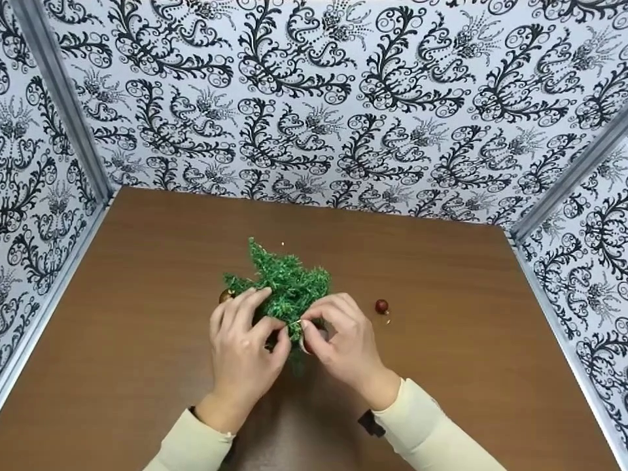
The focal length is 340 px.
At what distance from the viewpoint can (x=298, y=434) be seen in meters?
0.601

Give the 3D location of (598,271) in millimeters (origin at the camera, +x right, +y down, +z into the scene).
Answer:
(657, 83, 821)

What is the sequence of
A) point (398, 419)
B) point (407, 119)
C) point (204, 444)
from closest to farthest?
point (204, 444)
point (398, 419)
point (407, 119)

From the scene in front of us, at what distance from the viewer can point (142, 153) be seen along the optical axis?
0.827 m

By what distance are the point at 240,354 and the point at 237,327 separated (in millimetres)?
34

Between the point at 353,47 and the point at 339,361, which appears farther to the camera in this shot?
the point at 353,47

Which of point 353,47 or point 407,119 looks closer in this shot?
point 353,47

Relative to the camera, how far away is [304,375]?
64.8cm

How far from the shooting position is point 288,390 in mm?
633

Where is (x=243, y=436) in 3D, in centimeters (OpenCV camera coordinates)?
(-12.2, 34.4, 58.4)

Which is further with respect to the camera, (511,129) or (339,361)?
(511,129)

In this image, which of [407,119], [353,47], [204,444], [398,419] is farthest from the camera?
[407,119]

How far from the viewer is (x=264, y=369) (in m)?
0.428

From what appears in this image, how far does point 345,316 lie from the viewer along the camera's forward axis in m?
0.465

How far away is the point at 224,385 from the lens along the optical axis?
0.421 meters

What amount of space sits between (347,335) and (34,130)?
2.339ft

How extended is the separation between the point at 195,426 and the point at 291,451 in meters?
0.257

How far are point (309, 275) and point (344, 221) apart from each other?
42.7 centimetres

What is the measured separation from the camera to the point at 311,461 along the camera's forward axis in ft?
1.925

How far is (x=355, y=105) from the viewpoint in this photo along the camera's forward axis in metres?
0.717

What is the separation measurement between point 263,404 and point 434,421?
308 mm

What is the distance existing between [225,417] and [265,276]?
182 mm

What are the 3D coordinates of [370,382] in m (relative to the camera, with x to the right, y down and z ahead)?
(0.073, 0.190, 0.449)
